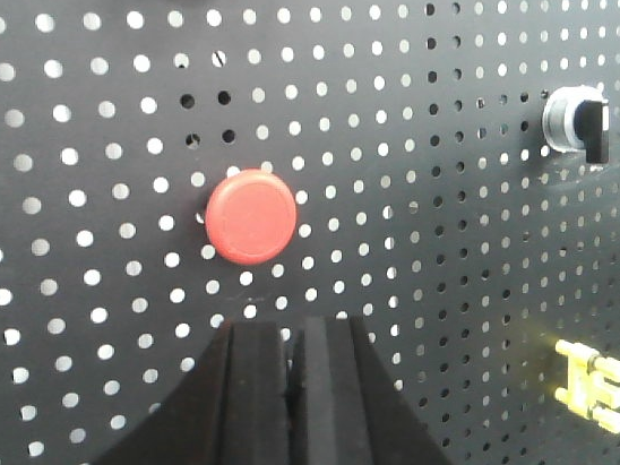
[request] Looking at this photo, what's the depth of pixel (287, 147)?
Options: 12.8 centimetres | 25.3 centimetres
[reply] 25.3 centimetres
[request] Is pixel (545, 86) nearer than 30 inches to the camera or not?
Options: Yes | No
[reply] Yes
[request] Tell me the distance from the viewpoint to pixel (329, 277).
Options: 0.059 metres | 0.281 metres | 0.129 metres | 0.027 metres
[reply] 0.281 metres
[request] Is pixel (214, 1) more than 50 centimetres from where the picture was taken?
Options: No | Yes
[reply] No
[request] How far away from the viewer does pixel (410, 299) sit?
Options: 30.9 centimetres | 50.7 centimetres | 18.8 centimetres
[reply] 30.9 centimetres
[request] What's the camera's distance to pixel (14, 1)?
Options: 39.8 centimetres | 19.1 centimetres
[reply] 19.1 centimetres
